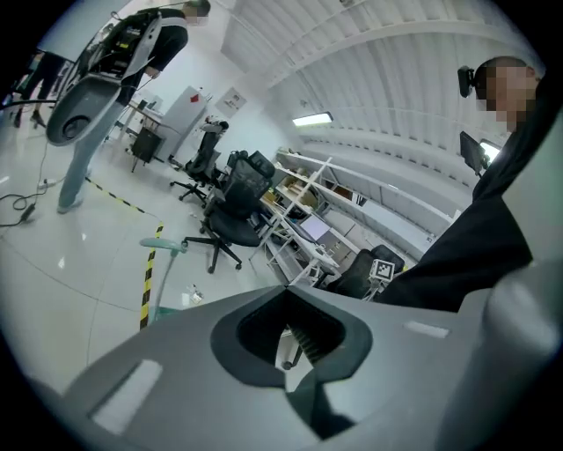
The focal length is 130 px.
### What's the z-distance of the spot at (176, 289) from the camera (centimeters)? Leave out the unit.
72.2

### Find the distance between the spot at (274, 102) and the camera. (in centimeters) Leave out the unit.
282.5

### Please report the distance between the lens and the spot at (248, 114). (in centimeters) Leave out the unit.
268.5

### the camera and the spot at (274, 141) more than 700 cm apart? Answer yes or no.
no

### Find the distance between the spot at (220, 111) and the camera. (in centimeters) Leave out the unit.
232.8

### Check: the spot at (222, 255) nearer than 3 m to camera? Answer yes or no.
yes

